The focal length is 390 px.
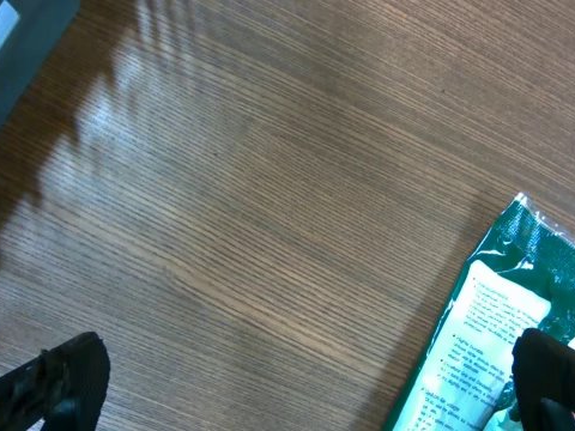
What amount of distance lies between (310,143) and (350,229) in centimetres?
5.4

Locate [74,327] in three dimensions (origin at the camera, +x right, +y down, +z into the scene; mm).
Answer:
(-107, 57, 203)

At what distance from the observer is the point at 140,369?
204mm

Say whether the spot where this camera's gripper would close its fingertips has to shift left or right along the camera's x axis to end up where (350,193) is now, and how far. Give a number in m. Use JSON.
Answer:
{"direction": "right", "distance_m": 0.031}

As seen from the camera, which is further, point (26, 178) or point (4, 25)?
point (26, 178)

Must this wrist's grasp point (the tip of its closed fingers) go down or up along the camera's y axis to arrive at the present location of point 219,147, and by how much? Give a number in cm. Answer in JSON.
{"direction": "up", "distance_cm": 7.1}

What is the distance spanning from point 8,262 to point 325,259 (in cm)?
16.1

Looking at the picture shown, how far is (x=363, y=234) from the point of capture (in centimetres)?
21.9

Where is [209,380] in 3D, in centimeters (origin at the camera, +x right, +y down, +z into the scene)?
(-4.1, 8.7, 20.7)

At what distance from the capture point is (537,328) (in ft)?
0.688

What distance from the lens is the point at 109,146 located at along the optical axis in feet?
0.688

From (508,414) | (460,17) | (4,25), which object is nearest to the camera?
(4,25)

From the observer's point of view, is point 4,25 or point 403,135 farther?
point 403,135

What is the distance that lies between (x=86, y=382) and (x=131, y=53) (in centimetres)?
18.1

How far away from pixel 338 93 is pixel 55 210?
6.43 inches

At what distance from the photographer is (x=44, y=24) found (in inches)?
7.90

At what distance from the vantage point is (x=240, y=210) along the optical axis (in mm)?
214

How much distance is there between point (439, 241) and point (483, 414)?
0.323 ft

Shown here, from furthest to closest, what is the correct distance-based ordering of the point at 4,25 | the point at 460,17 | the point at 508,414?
the point at 460,17
the point at 508,414
the point at 4,25

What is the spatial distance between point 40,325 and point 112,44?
15.0cm

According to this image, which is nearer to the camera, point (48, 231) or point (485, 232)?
point (48, 231)

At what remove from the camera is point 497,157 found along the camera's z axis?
229 mm

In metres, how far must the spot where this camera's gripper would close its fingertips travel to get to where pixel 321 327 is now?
0.123

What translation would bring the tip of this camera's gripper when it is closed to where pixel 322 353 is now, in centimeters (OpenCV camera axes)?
(1.5, 4.2, 11.8)

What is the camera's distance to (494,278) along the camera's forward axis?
0.703ft

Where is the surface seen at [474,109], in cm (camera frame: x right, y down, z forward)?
(11.5, -6.5, 23.0)

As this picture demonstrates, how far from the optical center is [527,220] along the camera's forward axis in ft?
0.726
